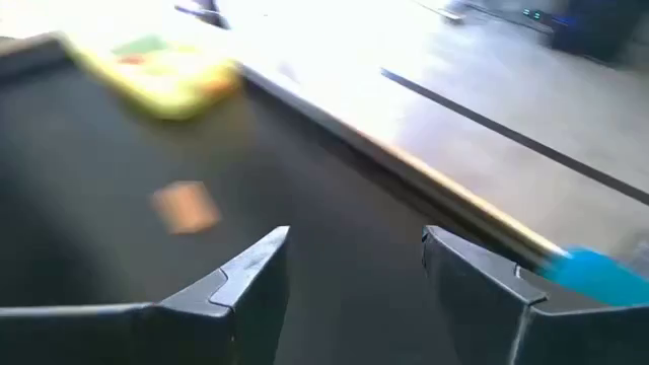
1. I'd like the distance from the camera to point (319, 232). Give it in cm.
around 29.4 centimeters
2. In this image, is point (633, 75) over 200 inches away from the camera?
no
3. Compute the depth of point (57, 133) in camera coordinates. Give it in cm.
around 38.6 centimeters
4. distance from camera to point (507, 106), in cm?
around 173.3 centimeters
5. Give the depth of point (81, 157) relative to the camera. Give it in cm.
around 35.9 centimeters
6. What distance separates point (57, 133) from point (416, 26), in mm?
around 2433 millimeters
